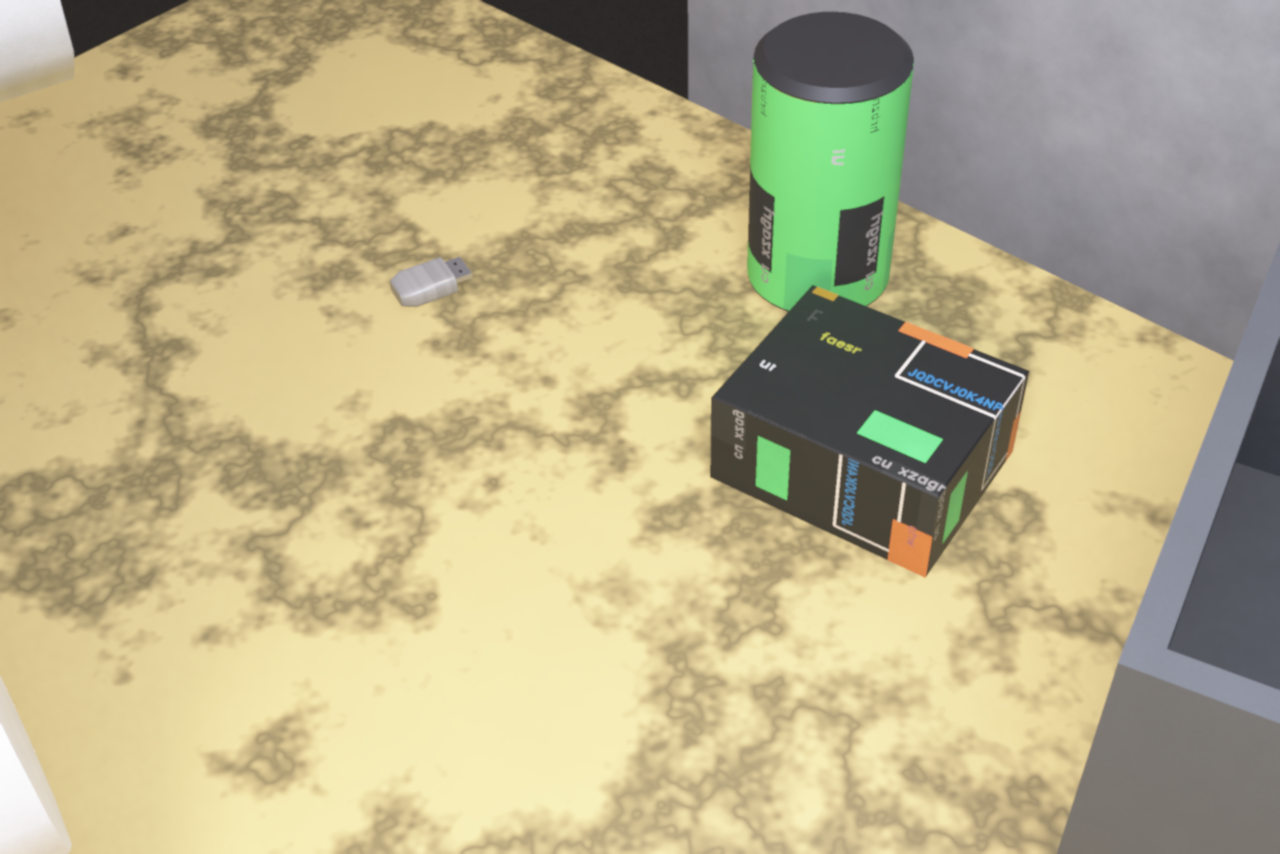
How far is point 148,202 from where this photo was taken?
0.79 m

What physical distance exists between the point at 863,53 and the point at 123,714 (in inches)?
15.22

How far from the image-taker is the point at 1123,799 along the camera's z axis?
339 millimetres

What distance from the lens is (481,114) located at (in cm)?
83.5

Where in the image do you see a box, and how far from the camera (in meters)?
(866, 427), 0.599 meters

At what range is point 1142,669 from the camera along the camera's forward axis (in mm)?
310

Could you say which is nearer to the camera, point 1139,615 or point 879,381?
point 1139,615

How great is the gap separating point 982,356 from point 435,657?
24.4 cm

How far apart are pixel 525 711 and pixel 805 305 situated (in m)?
0.20

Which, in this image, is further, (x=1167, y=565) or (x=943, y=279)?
(x=943, y=279)

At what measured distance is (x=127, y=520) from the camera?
0.64m

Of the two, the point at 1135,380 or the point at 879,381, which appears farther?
the point at 1135,380

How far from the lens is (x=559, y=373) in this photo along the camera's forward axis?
2.276ft

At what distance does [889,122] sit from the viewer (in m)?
0.65

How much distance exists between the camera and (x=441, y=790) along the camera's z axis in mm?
547

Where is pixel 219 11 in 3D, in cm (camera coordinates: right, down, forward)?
(-24.4, -24.1, 91.5)

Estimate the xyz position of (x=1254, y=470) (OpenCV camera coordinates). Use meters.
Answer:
(0.249, 0.018, 0.639)

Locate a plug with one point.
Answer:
(429, 281)

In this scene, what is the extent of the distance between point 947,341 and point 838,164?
8.7cm
